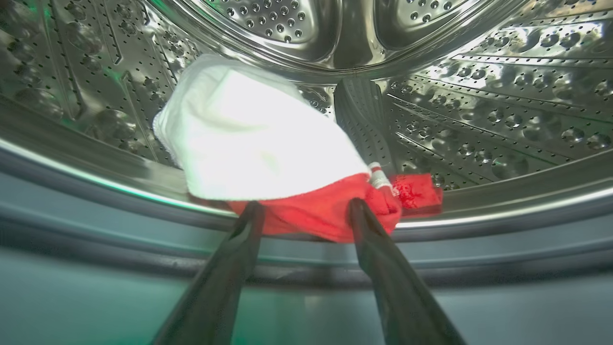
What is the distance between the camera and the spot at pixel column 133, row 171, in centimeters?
~12.4 centimeters
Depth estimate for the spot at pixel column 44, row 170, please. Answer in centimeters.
~10.2 centimeters
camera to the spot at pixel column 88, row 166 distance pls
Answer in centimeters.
~11.5 centimeters
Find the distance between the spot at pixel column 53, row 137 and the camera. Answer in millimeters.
~113 millimeters
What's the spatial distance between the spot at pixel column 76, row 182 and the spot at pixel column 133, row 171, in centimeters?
~2.4 centimeters
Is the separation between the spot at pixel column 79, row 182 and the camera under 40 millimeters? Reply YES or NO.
NO
